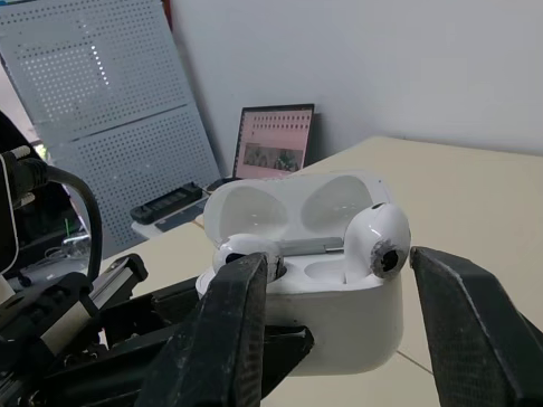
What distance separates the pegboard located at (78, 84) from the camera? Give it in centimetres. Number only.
121.5
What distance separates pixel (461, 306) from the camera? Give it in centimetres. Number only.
7.0
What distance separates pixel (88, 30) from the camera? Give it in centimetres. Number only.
120.3
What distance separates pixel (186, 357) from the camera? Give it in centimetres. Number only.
6.4
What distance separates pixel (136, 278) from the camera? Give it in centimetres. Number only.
17.8
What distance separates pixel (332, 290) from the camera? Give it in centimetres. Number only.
10.6
